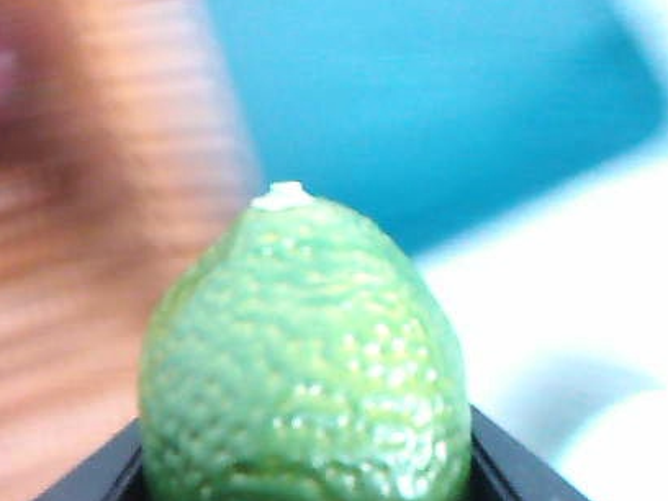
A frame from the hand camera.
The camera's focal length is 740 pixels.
Input: In this picture, how far from the camera is the avocado seen at (308, 411) in mm?
Output: 86mm
Input: Please estimate how far the avocado seen at (308, 411) lies from the point at (555, 369). (in mm)
Output: 269mm
Input: delta depth the point at (51, 76) vs the point at (202, 401) in mm?
Output: 185mm
Input: So how far is the point at (326, 112) from the point at (550, 133) in mm?
Output: 116mm
Input: The point at (555, 369) is how far from the camera in mm?
Output: 333mm
Input: please estimate depth for the point at (326, 112)
(in mm)
Output: 340mm
Input: distance camera the point at (537, 375)
(in mm)
Output: 330mm
Input: How far from the point at (51, 76) is the point at (663, 225) in mm?
Output: 291mm
